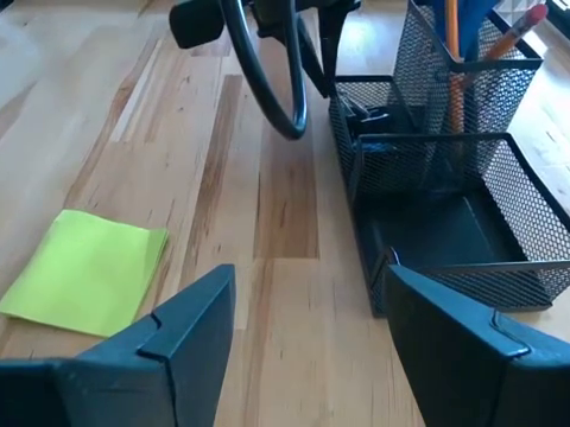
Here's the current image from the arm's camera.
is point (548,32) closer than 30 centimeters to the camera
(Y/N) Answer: N.
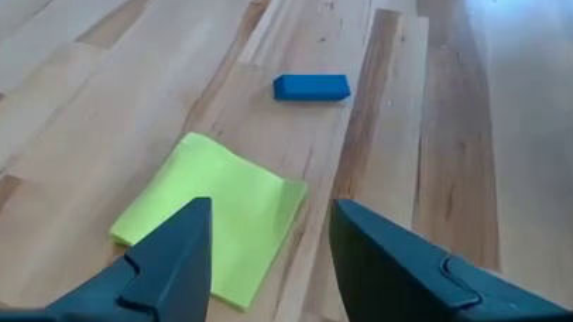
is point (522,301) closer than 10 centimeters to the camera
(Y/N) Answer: Y.
